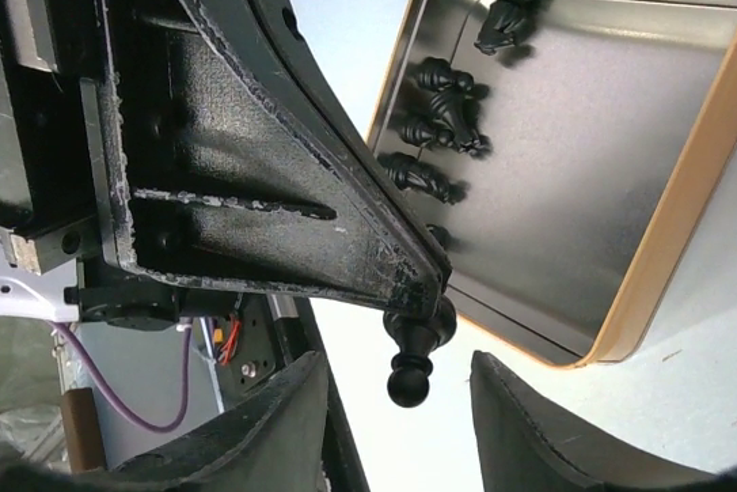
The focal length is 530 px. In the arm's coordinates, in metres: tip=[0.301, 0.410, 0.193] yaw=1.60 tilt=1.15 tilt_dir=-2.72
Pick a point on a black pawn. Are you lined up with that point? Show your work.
Black pawn: at (433, 76)
Going straight down, the gripper lands at: (567, 360)
Offset right in the image ≈ -0.089 m
Offset up in the image ≈ 0.178 m
Image right, in the arm's axes = (cos(yaw), sin(yaw)) = (cos(1.60), sin(1.60)) = (-0.029, 1.000)
Image up, in the arm's axes = (-sin(yaw), cos(yaw)) = (-1.000, -0.029)
Move = offset right × image right + offset up × image up = -0.089 × (-0.029, 1.000) + 0.178 × (-1.000, -0.029) = (-0.175, -0.094) m
Goal = tip + move = (0.301, 0.410) + (-0.175, -0.094) = (0.126, 0.316) m
Distance to move = √((-0.175)² + (-0.094)²) = 0.199 m
Lined up (within 0.02 m)? 0.199 ≥ 0.02, so no
